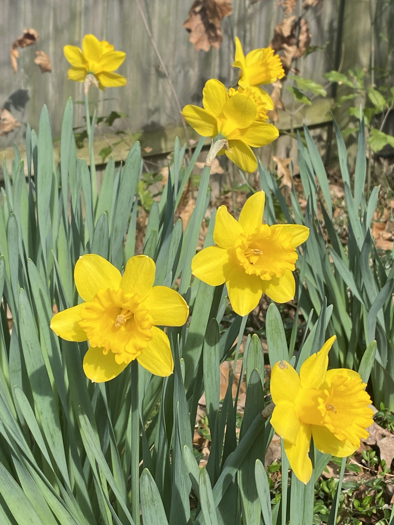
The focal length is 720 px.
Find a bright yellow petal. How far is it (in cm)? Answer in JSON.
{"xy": [300, 454], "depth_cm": 47.7}
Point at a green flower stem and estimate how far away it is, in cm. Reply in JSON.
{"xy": [91, 153], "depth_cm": 70.2}
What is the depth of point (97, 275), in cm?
49.7
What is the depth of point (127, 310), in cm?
49.5
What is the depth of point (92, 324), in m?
0.48
